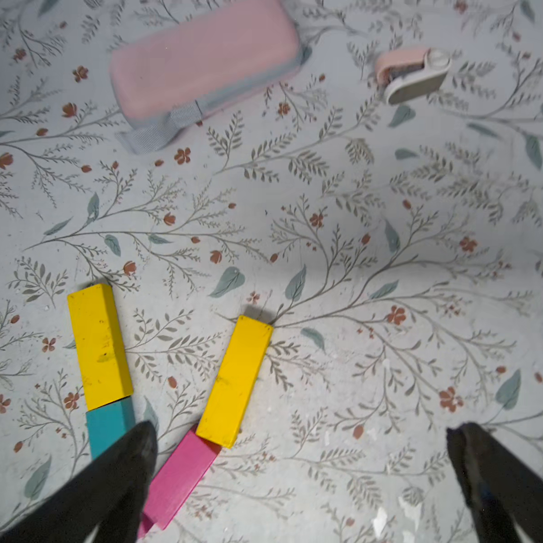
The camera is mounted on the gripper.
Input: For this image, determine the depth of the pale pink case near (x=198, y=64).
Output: 27.2 centimetres
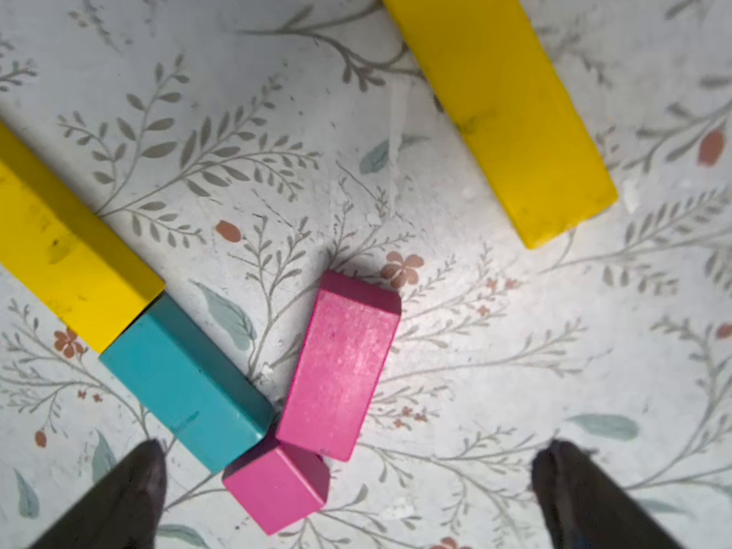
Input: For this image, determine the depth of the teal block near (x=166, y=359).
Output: 15.7 centimetres
